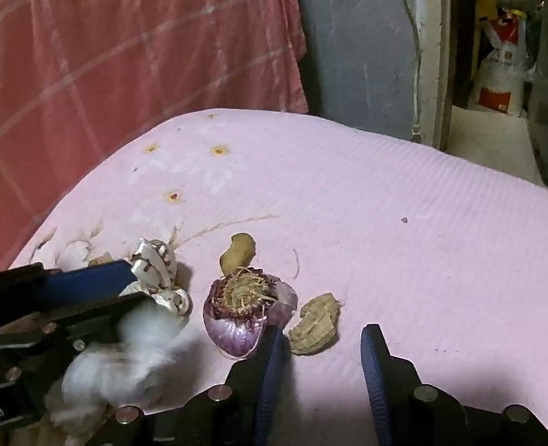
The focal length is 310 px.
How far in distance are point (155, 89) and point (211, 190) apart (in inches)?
8.75

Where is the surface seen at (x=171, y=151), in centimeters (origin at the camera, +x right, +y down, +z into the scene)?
(-8.2, -5.7, 23.5)

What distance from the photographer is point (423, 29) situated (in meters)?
0.421

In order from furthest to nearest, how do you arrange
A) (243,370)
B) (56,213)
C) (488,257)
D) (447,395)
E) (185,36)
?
(185,36)
(56,213)
(488,257)
(243,370)
(447,395)

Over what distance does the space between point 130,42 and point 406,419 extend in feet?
1.270

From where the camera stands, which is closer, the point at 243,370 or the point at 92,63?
the point at 243,370

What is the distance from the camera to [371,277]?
0.417 feet

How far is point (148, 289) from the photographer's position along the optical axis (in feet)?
0.455

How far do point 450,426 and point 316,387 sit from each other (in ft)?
0.175

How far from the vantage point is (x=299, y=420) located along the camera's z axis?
91 mm

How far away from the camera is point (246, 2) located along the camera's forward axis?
0.375 metres

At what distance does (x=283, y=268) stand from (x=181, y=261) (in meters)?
0.059

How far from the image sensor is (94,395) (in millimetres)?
92

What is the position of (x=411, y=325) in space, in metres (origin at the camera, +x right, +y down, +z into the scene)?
(0.052, 0.039, 0.106)

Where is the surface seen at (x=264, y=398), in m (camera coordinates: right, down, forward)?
(-0.004, 0.049, 0.078)

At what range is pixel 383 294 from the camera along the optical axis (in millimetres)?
120

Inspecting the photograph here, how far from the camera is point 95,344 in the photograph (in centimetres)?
10.1

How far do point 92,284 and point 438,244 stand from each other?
0.544ft

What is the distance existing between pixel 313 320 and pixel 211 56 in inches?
15.16

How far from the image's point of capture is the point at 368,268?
13.1cm

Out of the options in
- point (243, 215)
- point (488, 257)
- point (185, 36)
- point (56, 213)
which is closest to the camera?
point (488, 257)

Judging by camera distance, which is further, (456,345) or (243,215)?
(243,215)

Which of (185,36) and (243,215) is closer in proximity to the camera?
(243,215)
